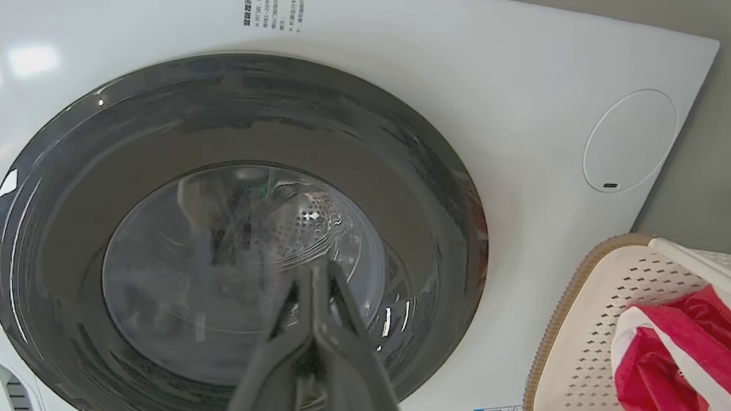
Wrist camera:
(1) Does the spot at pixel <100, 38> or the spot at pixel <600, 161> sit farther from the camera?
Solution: The spot at pixel <600, 161>.
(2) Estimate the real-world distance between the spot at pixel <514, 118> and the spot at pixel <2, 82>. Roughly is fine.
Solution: 425 millimeters.
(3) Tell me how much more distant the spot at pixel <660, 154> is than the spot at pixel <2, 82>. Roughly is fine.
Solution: 170 millimeters.
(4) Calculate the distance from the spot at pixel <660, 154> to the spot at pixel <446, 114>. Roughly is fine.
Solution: 241 millimeters.
